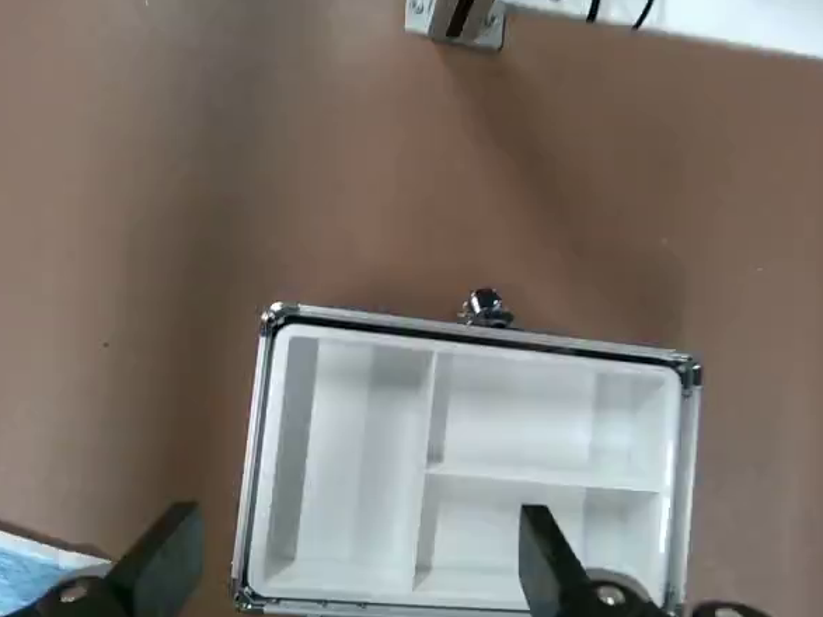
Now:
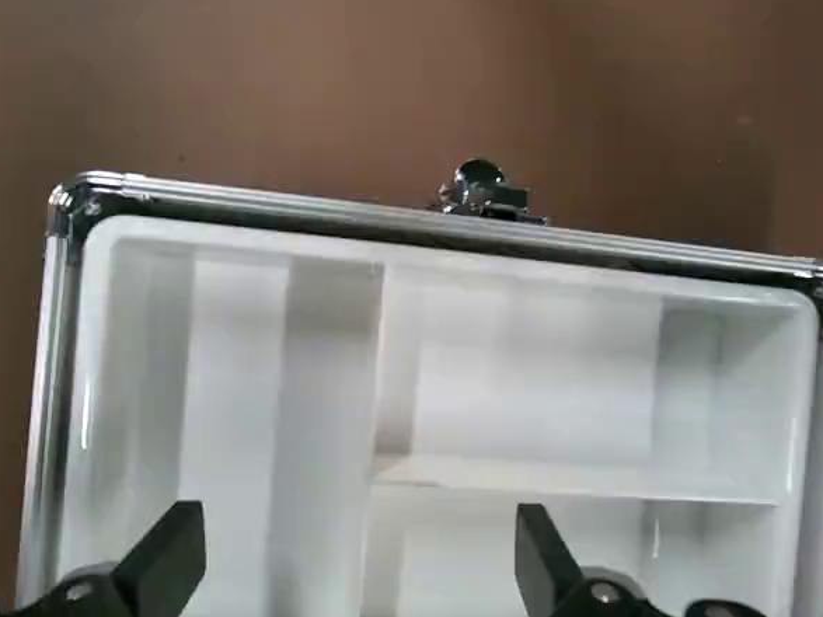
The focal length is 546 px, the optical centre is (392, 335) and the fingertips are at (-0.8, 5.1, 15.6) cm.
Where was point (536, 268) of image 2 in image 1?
[519, 353]
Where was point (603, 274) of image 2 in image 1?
[558, 357]
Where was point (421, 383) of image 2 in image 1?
[449, 416]
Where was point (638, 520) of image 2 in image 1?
[583, 501]
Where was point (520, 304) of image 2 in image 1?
[510, 373]
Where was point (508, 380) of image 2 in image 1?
[503, 415]
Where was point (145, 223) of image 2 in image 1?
[304, 328]
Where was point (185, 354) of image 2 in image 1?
[313, 394]
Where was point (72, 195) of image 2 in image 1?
[273, 315]
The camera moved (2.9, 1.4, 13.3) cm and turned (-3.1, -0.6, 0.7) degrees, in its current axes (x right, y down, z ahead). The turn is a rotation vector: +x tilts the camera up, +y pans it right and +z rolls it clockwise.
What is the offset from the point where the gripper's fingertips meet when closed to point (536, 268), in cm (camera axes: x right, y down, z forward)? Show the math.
Match in image 1: (519, 353)
Lens distortion: small
Corrected for the turn = (519, 353) rotated by (3.1, 0.6, -0.7) degrees = (525, 322)
Parallax in y = 322 - 268 = 54 px
Pixels from centre = 322 - 335 = -13 px
Depth = (focal length * move down - pixels from centre * move ahead) / parallax = (546 * 1.4 - (-13) * 13.3) / 54 = (764.4 - (-172.9)) / 54 = 937.3 / 54 = 17.4 cm
Right of the camera = (x - centre x) * depth / focal length = (536 - 392) * 17.4 / 546 = 4.6 cm
Down from the camera = (y - centre y) * depth / focal length = (268 - 335) * 17.4 / 546 = -2.1 cm
Offset = (right, down, depth) - fingertips = (4.6, -2.1, 17.4) - (-0.8, 5.1, 15.6) = (5.4, -7.2, 1.8) cm
Is that point where the fingertips would close? no
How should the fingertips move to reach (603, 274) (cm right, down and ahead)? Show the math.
Match in image 1: (558, 357)
Lens distortion: small
Corrected for the turn = (558, 357) rotated by (3.1, 0.6, -0.7) degrees = (564, 325)
Parallax in y = 325 - 274 = 51 px
Pixels from centre = 325 - 335 = -10 px
Depth = (focal length * move down - pixels from centre * move ahead) / parallax = (546 * 1.4 - (-10) * 13.3) / 51 = (764.4 - (-133)) / 51 = 897.4 / 51 = 17.6 cm
Right of the camera = (x - centre x) * depth / focal length = (603 - 392) * 17.6 / 546 = 6.8 cm
Down from the camera = (y - centre y) * depth / focal length = (274 - 335) * 17.6 / 546 = -2.0 cm
Offset = (right, down, depth) - fingertips = (6.8, -2.0, 17.6) - (-0.8, 5.1, 15.6) = (7.6, -7.1, 2.0) cm
Is that point where the fingertips would close? no
